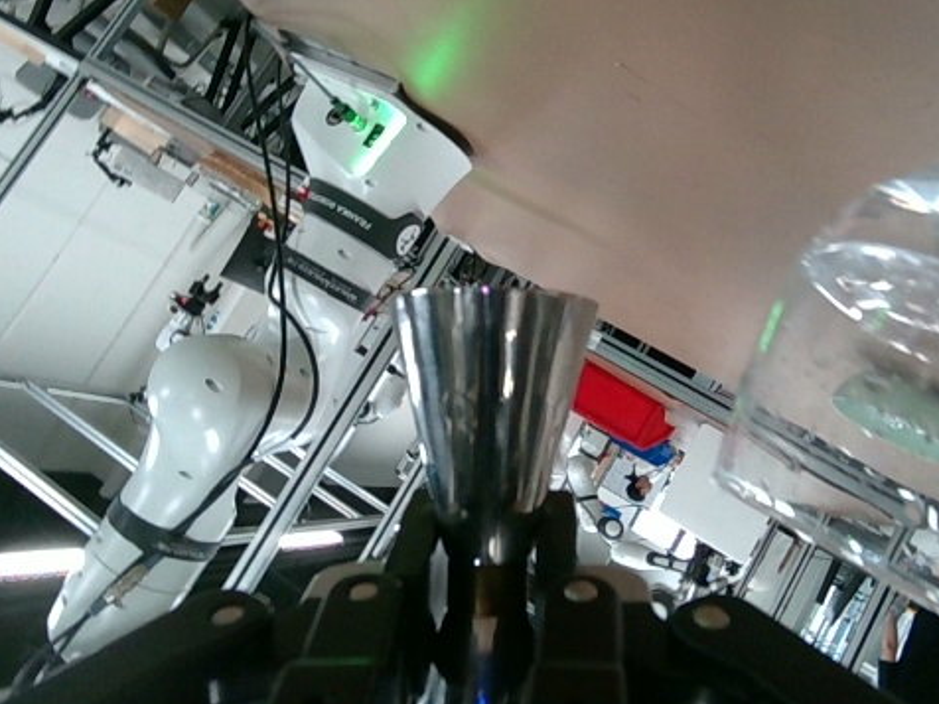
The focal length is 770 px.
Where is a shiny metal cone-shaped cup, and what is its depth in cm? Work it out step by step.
Pixel: (496, 355)
Endpoints: (496, 288), (496, 564)
Size in pixels = 564 − 288 = 276 px
Real size ≈ 5.0 cm
Depth = focal length × real size / size in pixels = 770 × 5.0 / 276 = 13.9 cm
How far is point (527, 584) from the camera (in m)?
0.14
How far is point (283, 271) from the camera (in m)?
0.76
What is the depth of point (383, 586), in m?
0.12
